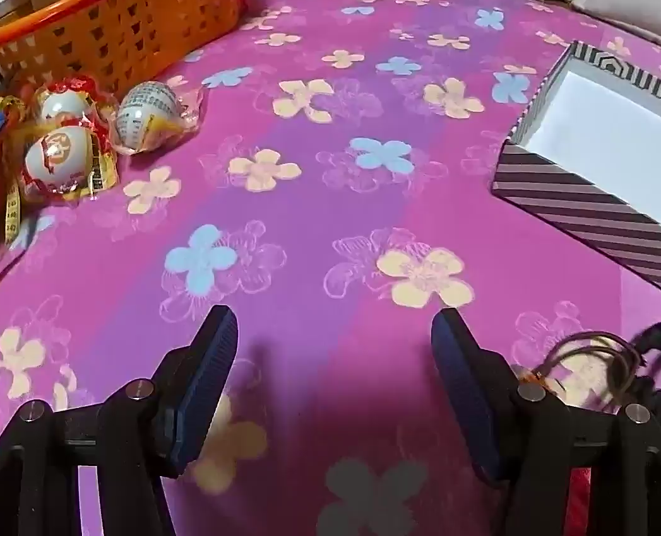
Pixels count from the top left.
Check if pixel (485, 514) is closer to camera than pixel (353, 228).
Yes.

Guess how far pixel (292, 403) is from the lens.
~14.6 centimeters.

How far does pixel (285, 84) lie from the point of view of this shot?
~25.9 centimeters.

